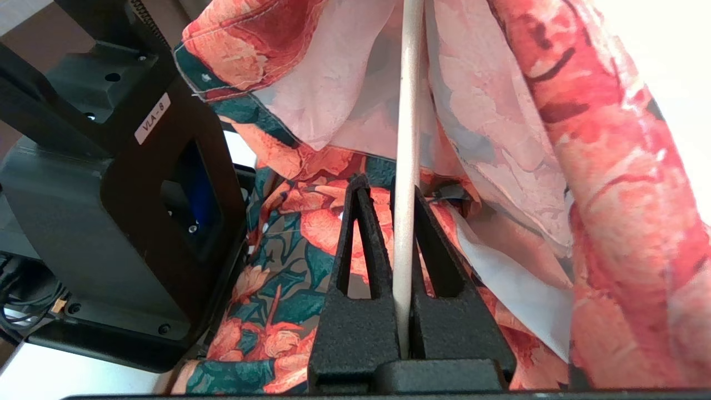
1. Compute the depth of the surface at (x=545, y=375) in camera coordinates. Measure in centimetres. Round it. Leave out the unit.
24
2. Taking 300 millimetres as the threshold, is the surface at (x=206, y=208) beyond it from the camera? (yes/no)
Yes.
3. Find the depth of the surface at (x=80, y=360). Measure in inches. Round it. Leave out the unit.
13
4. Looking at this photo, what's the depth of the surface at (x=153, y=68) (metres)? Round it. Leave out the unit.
0.24
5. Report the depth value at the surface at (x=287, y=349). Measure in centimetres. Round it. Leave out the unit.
31
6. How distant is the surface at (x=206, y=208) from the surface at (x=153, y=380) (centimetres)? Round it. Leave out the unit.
17
